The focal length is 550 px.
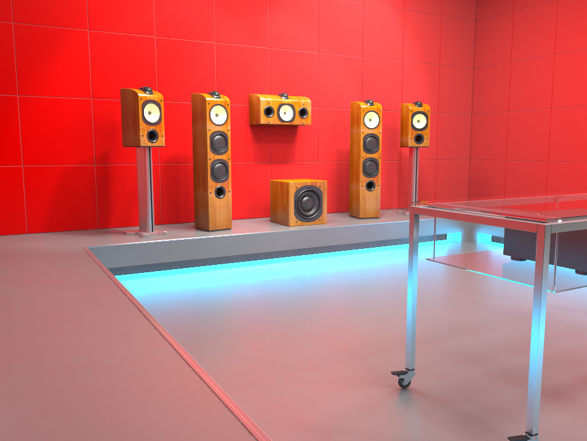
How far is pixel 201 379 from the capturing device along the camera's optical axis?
1.50 meters

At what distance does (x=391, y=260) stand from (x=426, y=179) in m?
1.83

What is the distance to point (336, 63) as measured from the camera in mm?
5148

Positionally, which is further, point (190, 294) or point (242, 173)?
point (242, 173)

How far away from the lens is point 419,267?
13.3 feet

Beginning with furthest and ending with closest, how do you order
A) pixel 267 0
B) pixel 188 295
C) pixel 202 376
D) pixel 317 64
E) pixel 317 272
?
1. pixel 317 64
2. pixel 267 0
3. pixel 317 272
4. pixel 188 295
5. pixel 202 376

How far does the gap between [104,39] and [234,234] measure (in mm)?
1784

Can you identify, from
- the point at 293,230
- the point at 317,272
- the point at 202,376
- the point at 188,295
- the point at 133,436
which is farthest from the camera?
the point at 293,230

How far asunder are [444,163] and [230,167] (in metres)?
2.77

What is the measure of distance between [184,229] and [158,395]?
2933 millimetres

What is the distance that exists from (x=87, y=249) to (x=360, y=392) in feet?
7.08

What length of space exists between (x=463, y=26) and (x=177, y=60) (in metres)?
3.20

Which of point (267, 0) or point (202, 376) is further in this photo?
point (267, 0)

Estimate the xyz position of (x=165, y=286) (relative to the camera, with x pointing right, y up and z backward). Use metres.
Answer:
(-0.82, -0.42, -3.50)

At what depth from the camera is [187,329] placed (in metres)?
2.67

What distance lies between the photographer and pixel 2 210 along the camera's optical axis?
3956mm

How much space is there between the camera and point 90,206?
424 centimetres

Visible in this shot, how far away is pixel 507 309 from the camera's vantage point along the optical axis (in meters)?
2.99

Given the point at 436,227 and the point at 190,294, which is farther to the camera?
the point at 436,227

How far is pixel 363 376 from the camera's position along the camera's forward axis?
6.96 feet

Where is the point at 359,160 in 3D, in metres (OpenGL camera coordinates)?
(0.58, 0.53, -4.82)

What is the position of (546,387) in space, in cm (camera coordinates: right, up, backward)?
(94, -62, -201)

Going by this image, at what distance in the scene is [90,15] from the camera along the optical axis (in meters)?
4.09
